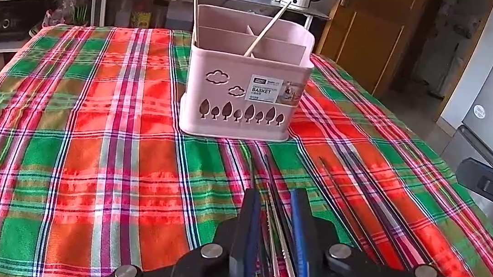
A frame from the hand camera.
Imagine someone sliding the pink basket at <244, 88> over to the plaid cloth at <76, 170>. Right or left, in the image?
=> left
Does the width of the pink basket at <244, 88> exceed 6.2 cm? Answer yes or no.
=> yes
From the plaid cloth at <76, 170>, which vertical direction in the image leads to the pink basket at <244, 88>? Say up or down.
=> up
